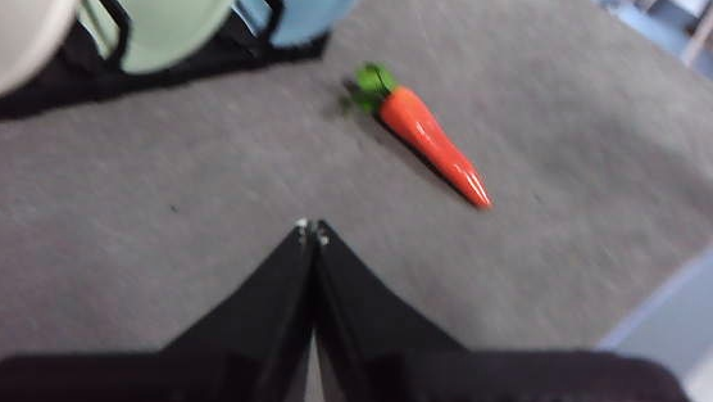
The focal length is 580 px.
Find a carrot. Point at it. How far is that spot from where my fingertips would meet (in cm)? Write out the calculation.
Where the fingertips would meet: pixel (311, 240), depth ≈ 13.3 cm
Carrot: pixel (400, 109), depth ≈ 56.3 cm
Ahead = object depth − fingertip depth = 56.3 − 13.3 = 43.0 cm
Right of the fingertips ≈ 8.6 cm
Down from the fingertips ≈ -4.0 cm
Straight-line distance = √(ahead² + right² + down²) = √(43.0² + 8.6² + (-4.0)²) = 44.0 cm
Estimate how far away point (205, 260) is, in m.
0.415
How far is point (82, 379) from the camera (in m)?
0.055
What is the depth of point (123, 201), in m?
0.434
